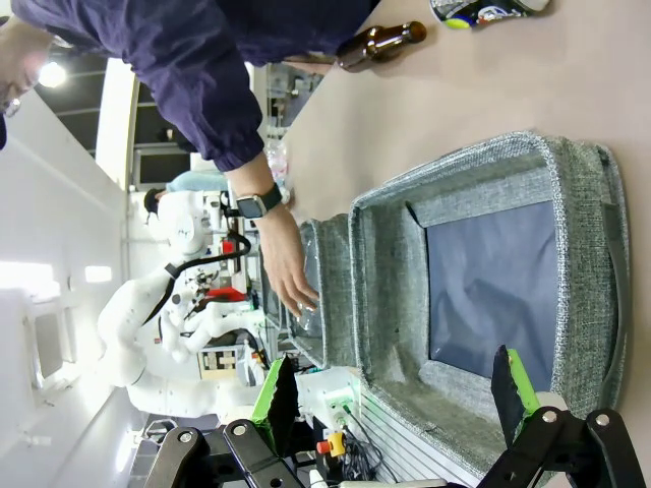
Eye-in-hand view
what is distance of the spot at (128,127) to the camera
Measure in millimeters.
5126
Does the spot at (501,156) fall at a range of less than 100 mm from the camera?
No.
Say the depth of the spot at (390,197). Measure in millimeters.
375
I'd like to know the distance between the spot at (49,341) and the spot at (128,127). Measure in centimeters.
386.9
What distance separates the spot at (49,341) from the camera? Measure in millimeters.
2510
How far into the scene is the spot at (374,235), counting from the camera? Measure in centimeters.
42.3
